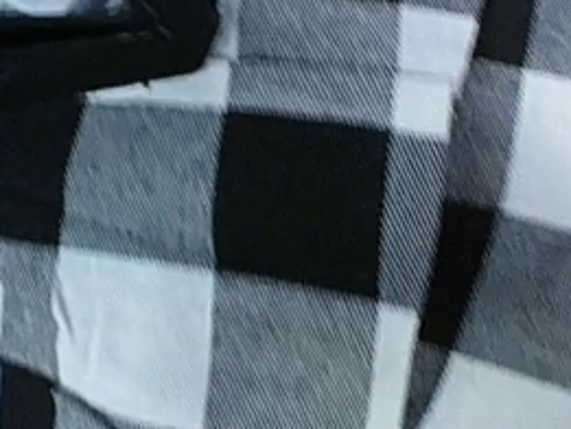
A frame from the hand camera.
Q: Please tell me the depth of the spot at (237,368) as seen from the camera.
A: about 7.0 inches
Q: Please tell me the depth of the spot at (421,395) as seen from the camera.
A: about 6.8 inches
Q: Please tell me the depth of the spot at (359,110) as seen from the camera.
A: about 6.7 inches
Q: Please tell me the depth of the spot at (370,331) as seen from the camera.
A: about 6.7 inches
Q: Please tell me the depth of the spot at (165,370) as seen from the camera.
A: about 7.0 inches
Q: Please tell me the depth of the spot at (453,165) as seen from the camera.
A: about 7.2 inches
